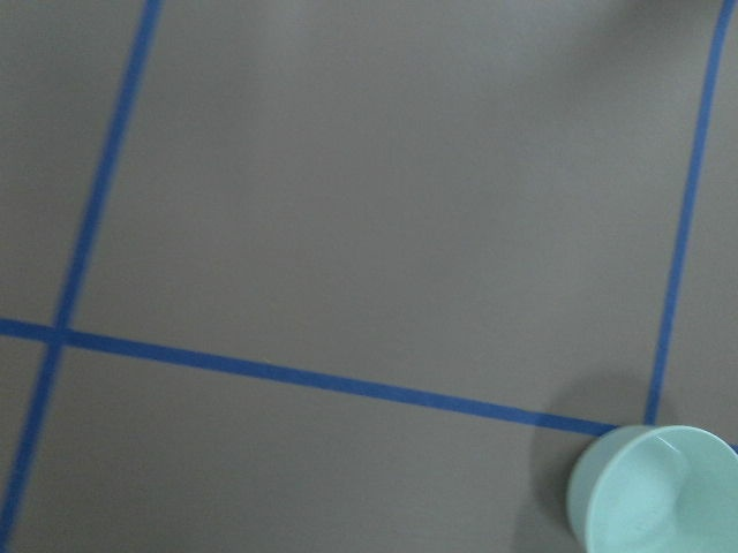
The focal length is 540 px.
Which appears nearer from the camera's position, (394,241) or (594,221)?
(394,241)

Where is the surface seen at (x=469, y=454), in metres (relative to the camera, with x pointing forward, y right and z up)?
(0.362, 0.068, -0.119)

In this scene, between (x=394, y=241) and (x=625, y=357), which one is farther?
(x=625, y=357)

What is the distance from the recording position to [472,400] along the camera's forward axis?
0.36 meters

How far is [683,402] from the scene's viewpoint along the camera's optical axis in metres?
0.39

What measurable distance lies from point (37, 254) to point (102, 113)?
9.3 centimetres

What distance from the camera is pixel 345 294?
349mm

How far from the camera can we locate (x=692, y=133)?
39.2cm

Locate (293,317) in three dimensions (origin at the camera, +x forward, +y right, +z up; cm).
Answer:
(34.4, -4.8, -2.5)

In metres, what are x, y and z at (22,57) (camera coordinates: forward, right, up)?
(0.318, -0.207, 0.133)

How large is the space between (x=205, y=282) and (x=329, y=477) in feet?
0.48

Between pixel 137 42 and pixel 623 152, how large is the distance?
0.33 meters

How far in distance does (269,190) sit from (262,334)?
0.09 metres

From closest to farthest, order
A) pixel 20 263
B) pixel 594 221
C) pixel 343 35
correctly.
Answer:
pixel 20 263 → pixel 343 35 → pixel 594 221

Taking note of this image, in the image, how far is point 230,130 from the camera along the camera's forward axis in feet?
1.11

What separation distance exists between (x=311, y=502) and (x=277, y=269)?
0.499 ft

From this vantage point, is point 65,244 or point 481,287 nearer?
point 65,244

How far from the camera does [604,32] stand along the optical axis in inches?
15.00

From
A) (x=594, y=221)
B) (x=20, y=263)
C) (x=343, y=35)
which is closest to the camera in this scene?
(x=20, y=263)

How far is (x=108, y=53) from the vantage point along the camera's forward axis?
0.33m

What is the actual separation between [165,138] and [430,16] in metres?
0.19

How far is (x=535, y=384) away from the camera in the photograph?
371 mm

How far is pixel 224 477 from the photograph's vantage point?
33.6 cm
